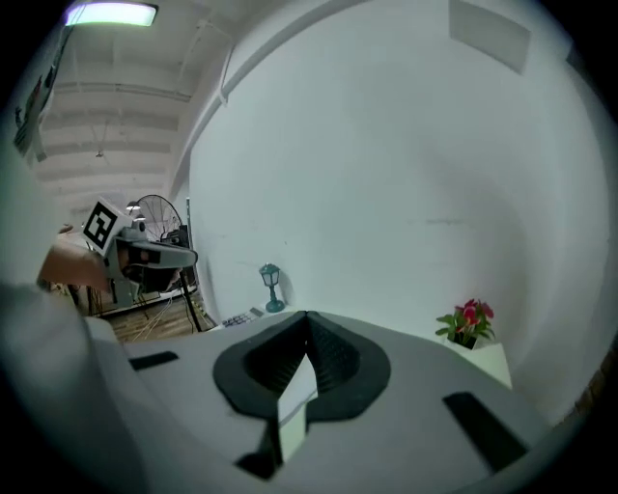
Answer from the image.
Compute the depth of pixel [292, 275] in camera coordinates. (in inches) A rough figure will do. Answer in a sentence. The estimated depth of pixel [292, 275] from the camera is 21 in.
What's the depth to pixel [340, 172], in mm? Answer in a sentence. Relative to the camera, pixel [340, 172] sits at a depth of 384 mm.
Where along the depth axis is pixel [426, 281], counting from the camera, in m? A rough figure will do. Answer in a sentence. The distance between the lens and pixel [426, 281] is 0.29 m.
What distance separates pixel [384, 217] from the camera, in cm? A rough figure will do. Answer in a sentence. From the viewpoint of this photo, pixel [384, 217] is 33 cm away.
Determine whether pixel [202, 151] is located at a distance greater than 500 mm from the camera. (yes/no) Yes
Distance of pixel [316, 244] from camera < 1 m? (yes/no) Yes
